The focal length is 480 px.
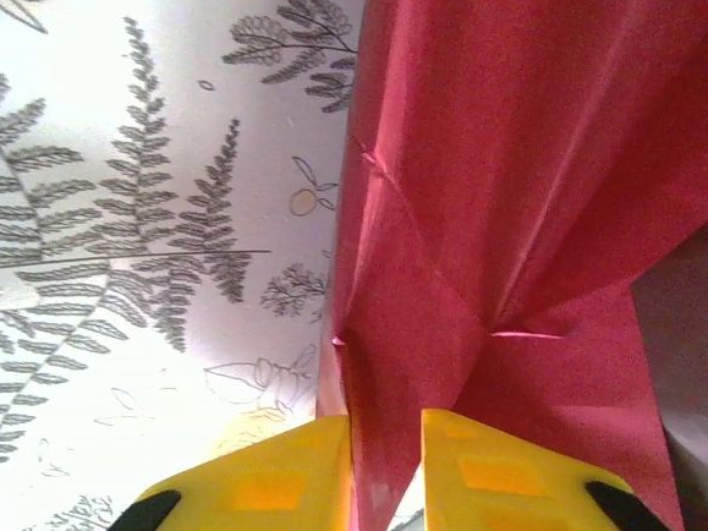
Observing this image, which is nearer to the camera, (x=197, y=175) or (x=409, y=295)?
(x=197, y=175)

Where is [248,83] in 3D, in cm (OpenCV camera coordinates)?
(-2.4, -4.1, 10.7)

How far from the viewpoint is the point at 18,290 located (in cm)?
9.7

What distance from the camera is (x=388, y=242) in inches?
5.11

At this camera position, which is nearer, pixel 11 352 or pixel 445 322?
pixel 11 352

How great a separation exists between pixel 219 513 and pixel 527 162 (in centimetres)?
12.0

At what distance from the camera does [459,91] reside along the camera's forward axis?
0.401ft

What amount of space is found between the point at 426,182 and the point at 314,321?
59mm

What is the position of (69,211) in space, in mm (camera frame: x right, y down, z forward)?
(-56, -11, 96)

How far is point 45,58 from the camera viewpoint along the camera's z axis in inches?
3.25

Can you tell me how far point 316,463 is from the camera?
0.072 metres

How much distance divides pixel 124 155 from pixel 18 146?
1.7 centimetres

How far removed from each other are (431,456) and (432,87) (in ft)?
0.288

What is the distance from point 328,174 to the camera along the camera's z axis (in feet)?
0.437

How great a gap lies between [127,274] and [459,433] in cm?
7.9

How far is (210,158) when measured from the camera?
0.359 feet

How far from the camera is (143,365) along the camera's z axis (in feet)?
0.403

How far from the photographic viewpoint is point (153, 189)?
104 mm

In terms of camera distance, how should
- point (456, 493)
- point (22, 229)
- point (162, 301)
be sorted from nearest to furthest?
point (456, 493) → point (22, 229) → point (162, 301)

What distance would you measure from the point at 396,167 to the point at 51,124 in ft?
0.248

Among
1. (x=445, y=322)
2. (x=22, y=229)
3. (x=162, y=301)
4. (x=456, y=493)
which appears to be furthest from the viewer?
(x=445, y=322)

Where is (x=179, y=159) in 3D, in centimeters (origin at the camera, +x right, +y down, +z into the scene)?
(-3.8, -2.3, 10.5)
